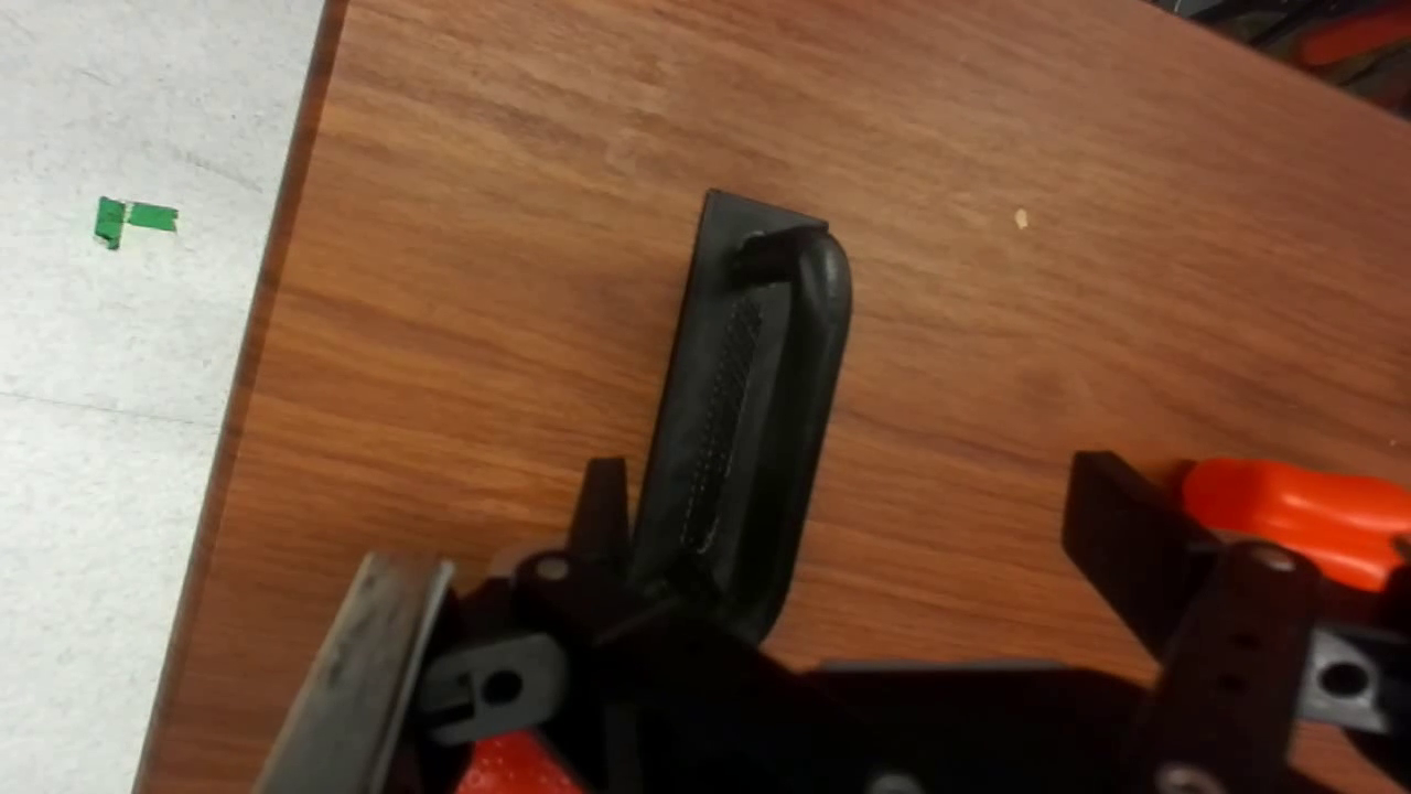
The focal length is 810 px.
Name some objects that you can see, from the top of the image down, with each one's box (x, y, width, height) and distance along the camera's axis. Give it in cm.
1. green tape piece: [95, 196, 32, 54]; 81.4 cm
2. green tape piece: [127, 203, 52, 29]; 82.3 cm
3. orange plastic object: [1182, 459, 229, 133]; 23.0 cm

